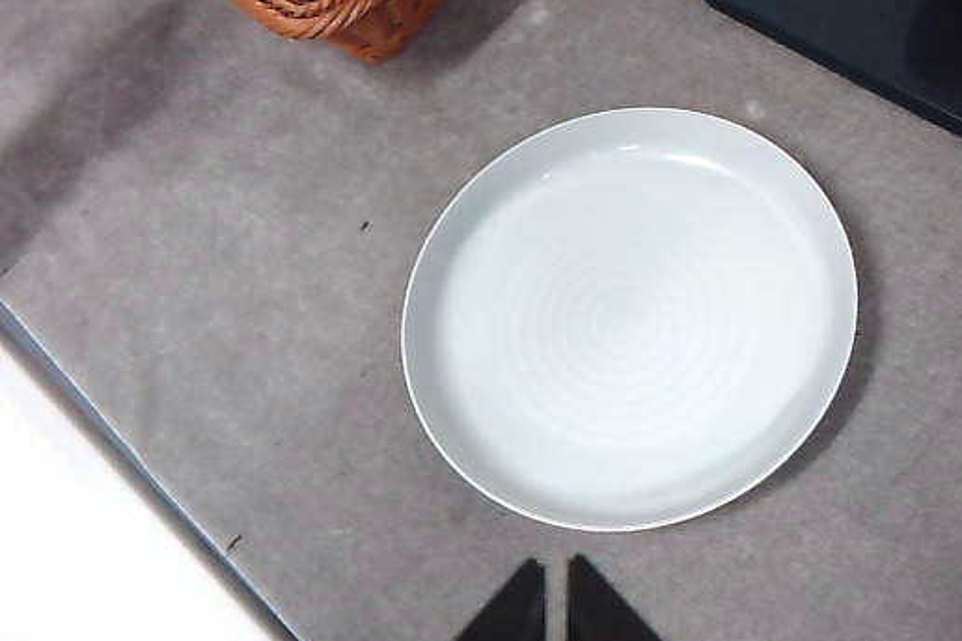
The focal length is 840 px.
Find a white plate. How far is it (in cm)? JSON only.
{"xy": [631, 325], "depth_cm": 35.2}
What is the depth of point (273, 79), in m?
0.455
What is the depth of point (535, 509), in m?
0.327
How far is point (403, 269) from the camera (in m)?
0.395
